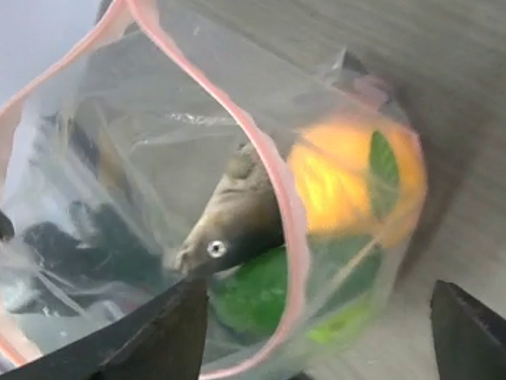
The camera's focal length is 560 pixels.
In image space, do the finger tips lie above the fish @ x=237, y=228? No
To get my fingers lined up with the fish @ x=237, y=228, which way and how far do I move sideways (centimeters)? Left by 3.9 cm
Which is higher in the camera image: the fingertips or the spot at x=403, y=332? The fingertips
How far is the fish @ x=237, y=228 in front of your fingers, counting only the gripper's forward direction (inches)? 3.3 in
